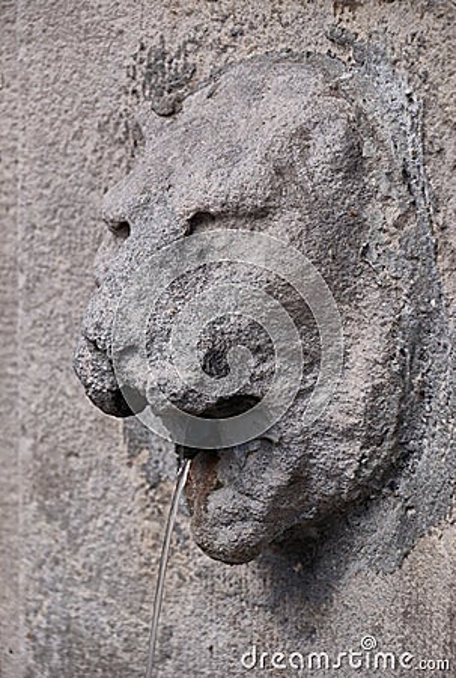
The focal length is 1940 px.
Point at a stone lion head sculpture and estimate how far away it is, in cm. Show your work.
Location: (346, 231)
Opposite edges: (274, 54), (274, 538)
Span in the image = 538 - 54 = 484 px
Real span ≈ 30.0 cm
Distance = focal length · real span / span in the image = 1940 · 30.0 / 484 = 120.2 cm
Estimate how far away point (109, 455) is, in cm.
138.5
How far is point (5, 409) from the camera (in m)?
1.442
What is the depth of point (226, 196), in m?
1.184
